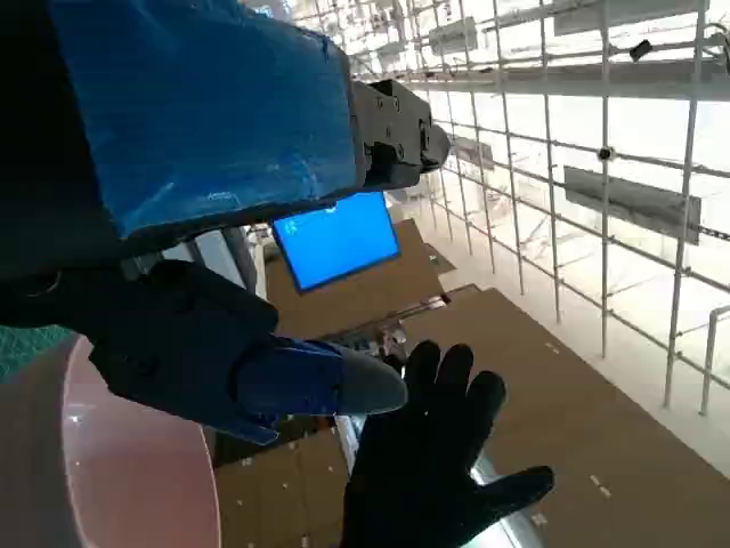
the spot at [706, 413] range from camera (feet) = 9.0
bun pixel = no bun visible
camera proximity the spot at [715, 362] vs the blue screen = blue screen
